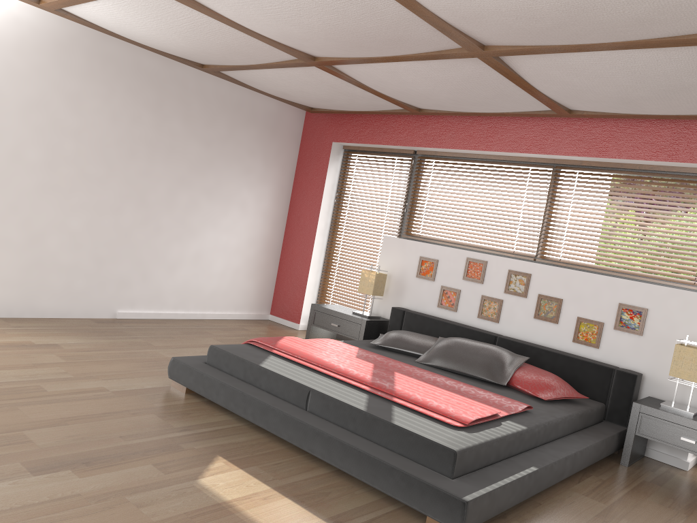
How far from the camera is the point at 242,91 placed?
20.3 ft

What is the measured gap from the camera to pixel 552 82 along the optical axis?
12.6 feet

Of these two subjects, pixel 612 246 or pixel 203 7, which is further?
pixel 612 246

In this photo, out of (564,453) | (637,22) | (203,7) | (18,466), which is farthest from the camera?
(203,7)

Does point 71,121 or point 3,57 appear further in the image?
point 71,121

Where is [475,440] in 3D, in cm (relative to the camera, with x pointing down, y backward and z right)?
(86, -289, 61)

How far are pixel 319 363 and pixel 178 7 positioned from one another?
2.39 m

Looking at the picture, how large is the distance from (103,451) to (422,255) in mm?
3504

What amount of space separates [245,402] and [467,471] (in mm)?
1277

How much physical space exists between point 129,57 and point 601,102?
3857 millimetres

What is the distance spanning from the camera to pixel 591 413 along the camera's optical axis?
4.03 meters

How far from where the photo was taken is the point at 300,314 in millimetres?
6699

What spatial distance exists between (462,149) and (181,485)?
3.99 m

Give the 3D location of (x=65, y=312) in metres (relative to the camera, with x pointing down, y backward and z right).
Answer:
(0.44, -5.21, -2.44)

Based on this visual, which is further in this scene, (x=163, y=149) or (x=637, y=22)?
(x=163, y=149)

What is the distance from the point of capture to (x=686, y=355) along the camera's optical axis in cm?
389

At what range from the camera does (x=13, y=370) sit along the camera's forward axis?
361cm

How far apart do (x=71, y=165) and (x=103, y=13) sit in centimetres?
139

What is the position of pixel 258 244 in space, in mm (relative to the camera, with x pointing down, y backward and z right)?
(-185, -6713, -995)

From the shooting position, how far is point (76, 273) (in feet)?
17.1

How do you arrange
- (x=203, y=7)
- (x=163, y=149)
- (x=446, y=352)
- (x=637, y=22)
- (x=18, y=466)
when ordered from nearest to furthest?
(x=18, y=466)
(x=637, y=22)
(x=203, y=7)
(x=446, y=352)
(x=163, y=149)

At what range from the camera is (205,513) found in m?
2.36

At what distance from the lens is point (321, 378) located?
3529 mm
